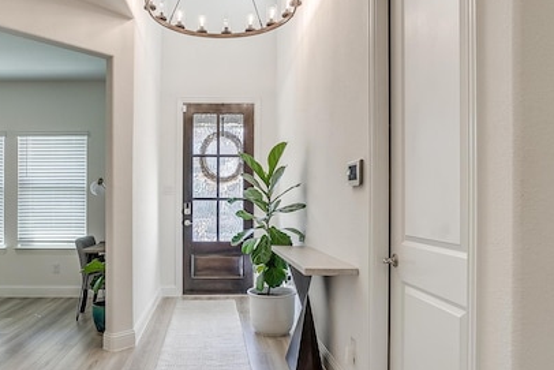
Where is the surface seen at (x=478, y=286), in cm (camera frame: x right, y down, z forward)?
(59, 30, 139)

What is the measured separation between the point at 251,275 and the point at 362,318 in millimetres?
3227

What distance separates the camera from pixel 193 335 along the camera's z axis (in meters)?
3.75

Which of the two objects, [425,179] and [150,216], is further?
[150,216]

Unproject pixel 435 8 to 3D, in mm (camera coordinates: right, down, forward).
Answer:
(583, -649, 1778)

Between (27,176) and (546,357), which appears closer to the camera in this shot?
(546,357)

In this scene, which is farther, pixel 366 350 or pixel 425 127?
pixel 366 350

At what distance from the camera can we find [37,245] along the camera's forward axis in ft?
17.2

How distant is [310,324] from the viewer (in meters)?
2.94

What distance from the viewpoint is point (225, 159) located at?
5448 mm

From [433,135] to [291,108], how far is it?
2841 mm

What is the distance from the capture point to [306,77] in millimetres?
3851

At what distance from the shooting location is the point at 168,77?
212 inches

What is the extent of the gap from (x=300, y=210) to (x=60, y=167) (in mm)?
3108

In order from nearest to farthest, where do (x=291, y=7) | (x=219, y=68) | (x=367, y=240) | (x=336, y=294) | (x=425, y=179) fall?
(x=425, y=179), (x=367, y=240), (x=336, y=294), (x=291, y=7), (x=219, y=68)

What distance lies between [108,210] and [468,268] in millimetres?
2640

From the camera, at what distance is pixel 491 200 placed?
1353mm

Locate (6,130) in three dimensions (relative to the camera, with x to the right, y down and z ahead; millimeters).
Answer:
(-3256, -655, 5267)

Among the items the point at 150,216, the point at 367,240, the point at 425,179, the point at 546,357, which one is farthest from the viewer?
the point at 150,216

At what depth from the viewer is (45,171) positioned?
5313mm

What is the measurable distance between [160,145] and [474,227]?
436 cm

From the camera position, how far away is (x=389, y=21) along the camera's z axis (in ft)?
7.40

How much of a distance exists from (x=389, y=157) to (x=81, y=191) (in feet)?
14.1
